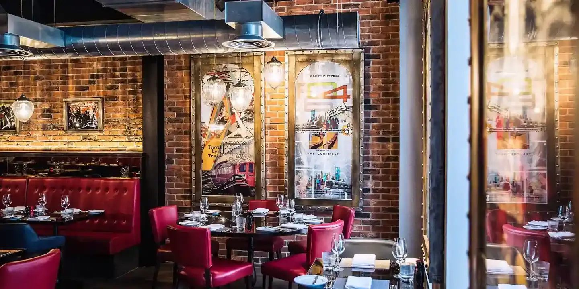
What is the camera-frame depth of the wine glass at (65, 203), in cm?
530.1
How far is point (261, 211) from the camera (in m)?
5.219
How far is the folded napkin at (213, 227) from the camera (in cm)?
443.4
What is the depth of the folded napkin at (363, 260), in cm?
297.5
